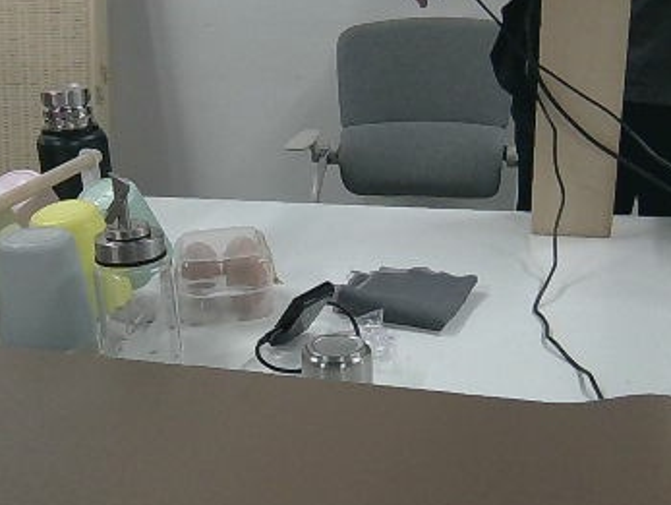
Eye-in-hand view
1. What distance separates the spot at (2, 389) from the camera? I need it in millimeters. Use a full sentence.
The camera is separated from the spot at (2, 389) by 560 mm.
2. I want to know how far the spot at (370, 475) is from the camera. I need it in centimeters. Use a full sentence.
The z-distance from the camera to the spot at (370, 475) is 46.1 cm.
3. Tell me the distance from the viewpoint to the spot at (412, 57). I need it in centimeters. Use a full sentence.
From the viewpoint of this photo, the spot at (412, 57) is 225.2 cm away.
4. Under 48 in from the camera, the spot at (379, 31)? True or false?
False
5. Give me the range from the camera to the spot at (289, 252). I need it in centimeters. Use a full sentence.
From the lens, the spot at (289, 252) is about 109.1 cm away.
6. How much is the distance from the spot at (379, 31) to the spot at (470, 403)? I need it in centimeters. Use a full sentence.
The actual distance between the spot at (379, 31) and the spot at (470, 403) is close to 183.2 cm.
